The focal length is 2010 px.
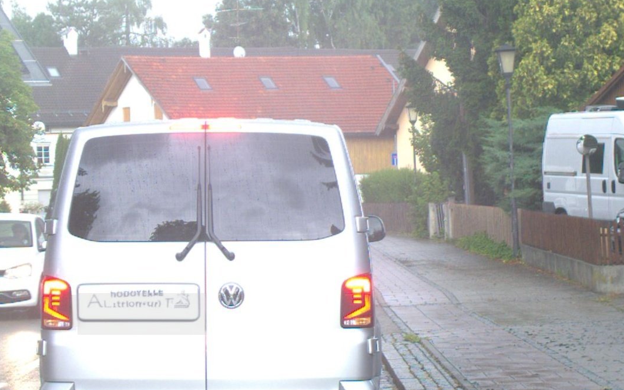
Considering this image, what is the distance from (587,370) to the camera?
16537 millimetres

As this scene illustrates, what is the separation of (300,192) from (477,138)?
122ft

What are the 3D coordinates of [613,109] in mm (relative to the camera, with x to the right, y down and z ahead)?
(5387, -1522, 36397)

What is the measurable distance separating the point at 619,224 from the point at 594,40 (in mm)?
14354

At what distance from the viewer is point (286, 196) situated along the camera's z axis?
10.5 metres

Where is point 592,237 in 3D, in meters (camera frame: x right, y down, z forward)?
(4.33, 0.66, 31.34)

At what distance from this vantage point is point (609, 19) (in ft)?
138

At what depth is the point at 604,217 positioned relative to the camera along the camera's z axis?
2995 cm

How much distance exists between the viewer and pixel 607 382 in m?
15.3

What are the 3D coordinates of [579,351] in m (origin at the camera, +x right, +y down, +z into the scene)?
(2.43, 1.42, 18.50)

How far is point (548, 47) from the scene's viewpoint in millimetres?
42848

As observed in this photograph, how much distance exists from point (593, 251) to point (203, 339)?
21.5m

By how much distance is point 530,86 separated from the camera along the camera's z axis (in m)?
43.1

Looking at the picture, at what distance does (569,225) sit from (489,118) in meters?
12.6

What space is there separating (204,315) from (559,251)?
26408 mm

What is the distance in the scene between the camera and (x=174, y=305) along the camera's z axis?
1040cm

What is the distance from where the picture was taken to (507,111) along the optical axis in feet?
148
